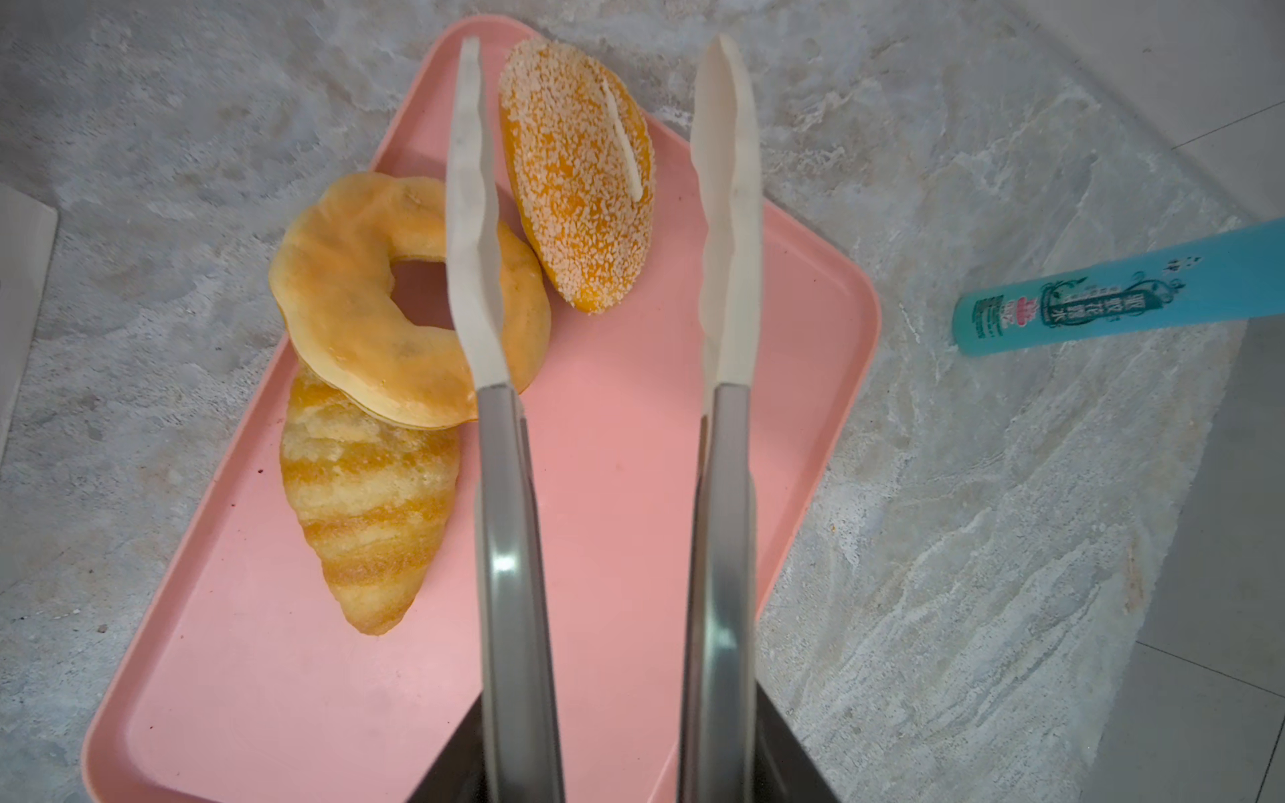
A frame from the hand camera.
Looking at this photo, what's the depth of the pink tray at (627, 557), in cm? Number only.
24.7
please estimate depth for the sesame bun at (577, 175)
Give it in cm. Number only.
18.3
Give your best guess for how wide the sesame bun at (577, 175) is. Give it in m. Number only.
0.063
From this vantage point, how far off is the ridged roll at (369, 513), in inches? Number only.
7.1
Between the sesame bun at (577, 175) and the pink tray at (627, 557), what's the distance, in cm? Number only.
17.4
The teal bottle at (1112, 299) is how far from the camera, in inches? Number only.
8.3
